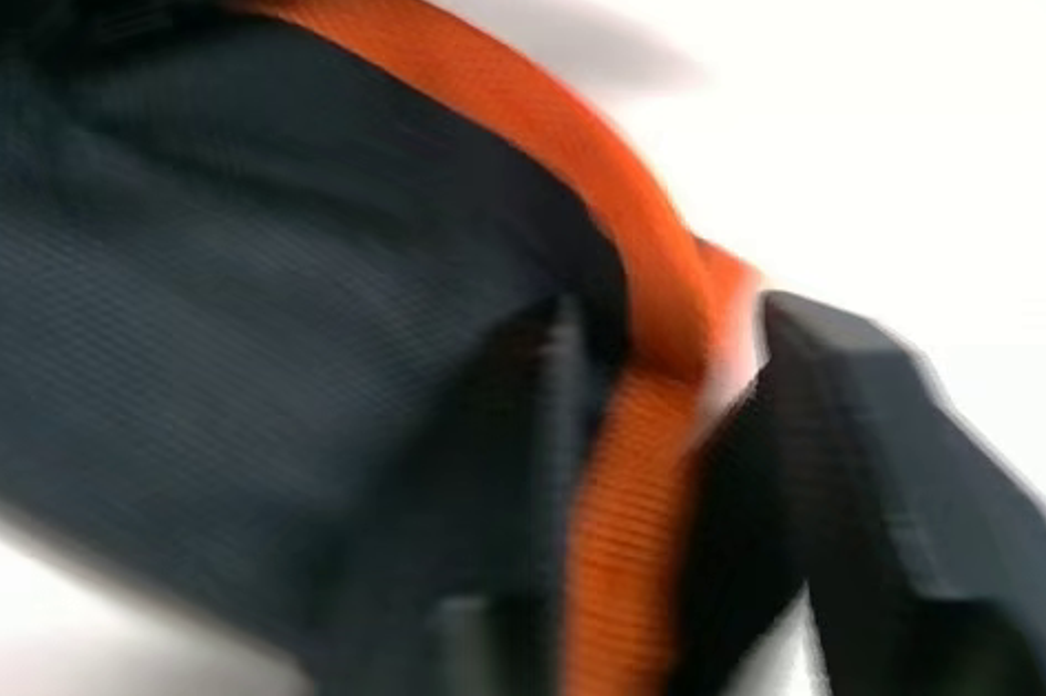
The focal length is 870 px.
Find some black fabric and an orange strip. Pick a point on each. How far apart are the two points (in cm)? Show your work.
Black fabric: pixel (202, 270), depth ≈ 10.1 cm
Orange strip: pixel (682, 283), depth ≈ 10.5 cm
Offset in the image plane ≈ 5.6 cm
Depth offset = 10.5 - 10.1 = 0.4 cm
Total distance = sqrt(offset in the image plane^2 + depth offset^2) = sqrt(5.6^2 + 0.4^2) = 5.6 cm
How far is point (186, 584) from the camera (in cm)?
8.7
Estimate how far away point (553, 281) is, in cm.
11.4
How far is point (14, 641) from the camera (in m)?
0.08
